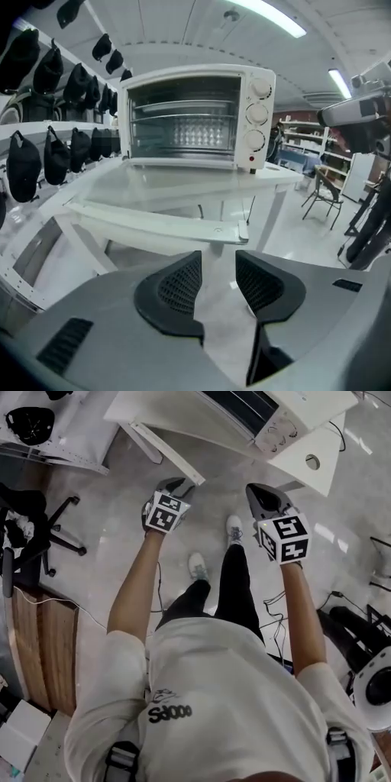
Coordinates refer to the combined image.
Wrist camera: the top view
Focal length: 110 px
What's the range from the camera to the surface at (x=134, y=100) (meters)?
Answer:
0.283
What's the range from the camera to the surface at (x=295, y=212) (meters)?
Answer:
1.281
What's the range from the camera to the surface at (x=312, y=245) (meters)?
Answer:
0.781
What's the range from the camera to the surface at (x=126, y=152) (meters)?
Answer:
0.336
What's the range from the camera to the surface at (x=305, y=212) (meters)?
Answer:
1.267
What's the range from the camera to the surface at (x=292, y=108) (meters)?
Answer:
2.862
